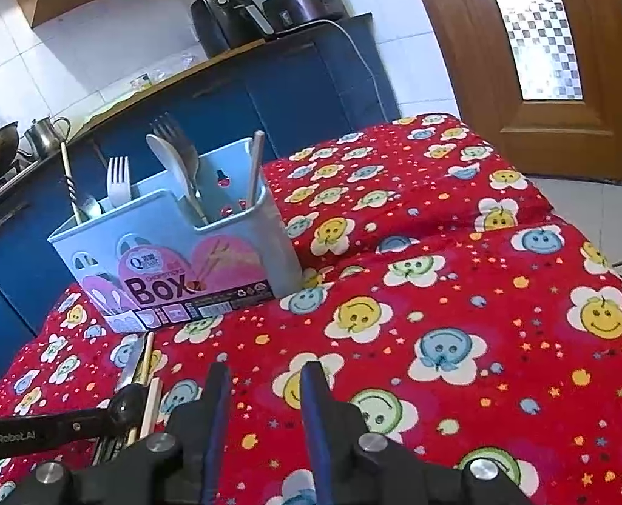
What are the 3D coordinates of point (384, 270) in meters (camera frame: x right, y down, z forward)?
(0.048, 0.011, 0.242)

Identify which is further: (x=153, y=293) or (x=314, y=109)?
(x=314, y=109)

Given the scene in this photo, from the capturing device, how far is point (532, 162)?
1286 millimetres

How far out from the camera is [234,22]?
114.7 centimetres

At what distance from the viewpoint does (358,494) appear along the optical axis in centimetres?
6.6

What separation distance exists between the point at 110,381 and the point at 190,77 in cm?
86.2

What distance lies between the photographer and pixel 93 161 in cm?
74.2

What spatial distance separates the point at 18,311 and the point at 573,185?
5.963ft

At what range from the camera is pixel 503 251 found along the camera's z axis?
0.704 ft

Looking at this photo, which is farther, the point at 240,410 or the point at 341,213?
the point at 341,213

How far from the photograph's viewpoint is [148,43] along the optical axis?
4.029 ft

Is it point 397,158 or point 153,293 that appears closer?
point 153,293

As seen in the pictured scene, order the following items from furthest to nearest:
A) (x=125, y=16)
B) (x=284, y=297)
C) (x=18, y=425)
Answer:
(x=125, y=16) > (x=284, y=297) > (x=18, y=425)

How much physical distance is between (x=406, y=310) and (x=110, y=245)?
0.214 metres

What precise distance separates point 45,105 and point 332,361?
136.5 cm

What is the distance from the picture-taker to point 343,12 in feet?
4.431

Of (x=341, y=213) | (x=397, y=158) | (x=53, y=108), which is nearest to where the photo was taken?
(x=341, y=213)

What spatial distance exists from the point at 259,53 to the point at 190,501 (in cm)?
118.9

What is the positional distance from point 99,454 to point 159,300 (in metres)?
0.131

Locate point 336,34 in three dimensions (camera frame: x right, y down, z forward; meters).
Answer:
(0.122, -0.843, 1.262)

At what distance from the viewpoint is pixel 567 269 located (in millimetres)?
180

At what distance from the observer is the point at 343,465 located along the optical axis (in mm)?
73

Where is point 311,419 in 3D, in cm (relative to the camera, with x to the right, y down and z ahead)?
(0.1, 4.5, 9.3)
